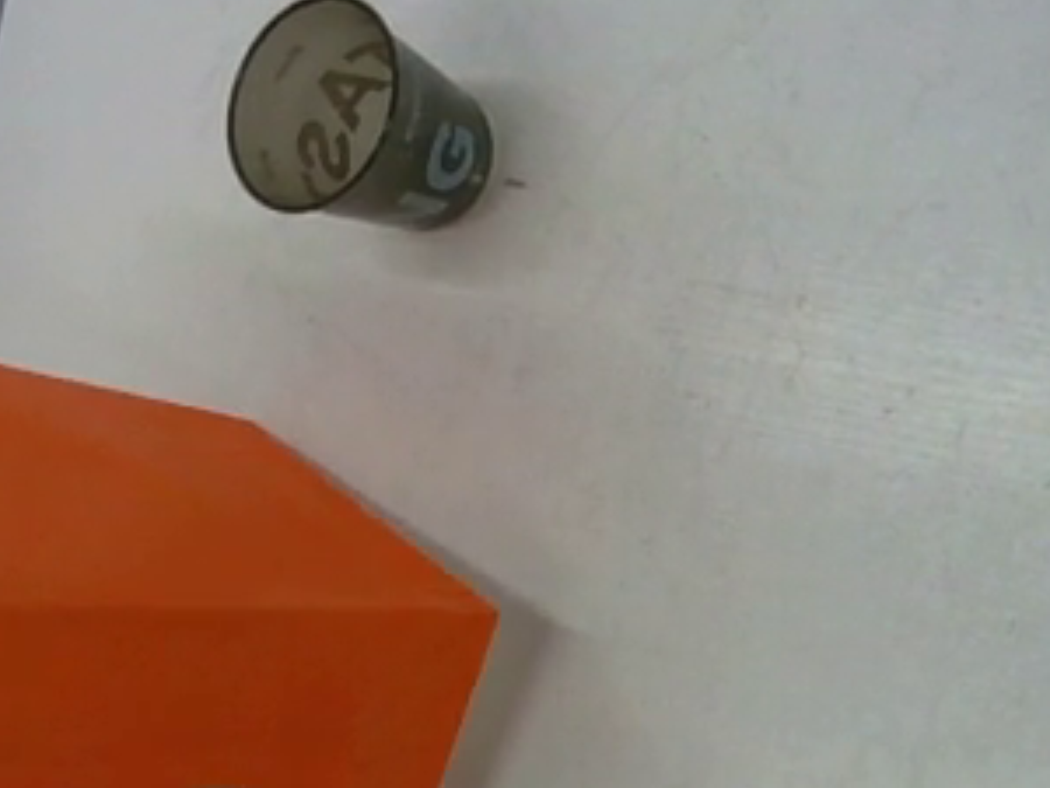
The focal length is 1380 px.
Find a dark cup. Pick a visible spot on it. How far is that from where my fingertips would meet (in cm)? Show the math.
Where the fingertips would meet: at (466, 688), depth: about 14.9 cm
Dark cup: at (327, 134), depth: about 59.2 cm
Ahead = object depth - fingertip depth = 59.2 - 14.9 = 44.3 cm
Right of the fingertips: about -6.8 cm
Down from the fingertips: about -18.1 cm
Straight-line distance = sqrt(ahead^2 + right^2 + down^2) = sqrt(44.3^2 + (-6.8)^2 + (-18.1)^2) = 48.3 cm
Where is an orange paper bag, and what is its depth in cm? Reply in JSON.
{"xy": [99, 604], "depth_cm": 42.0}
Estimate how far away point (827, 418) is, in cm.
51.5
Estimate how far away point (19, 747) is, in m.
0.419
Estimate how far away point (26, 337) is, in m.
0.776
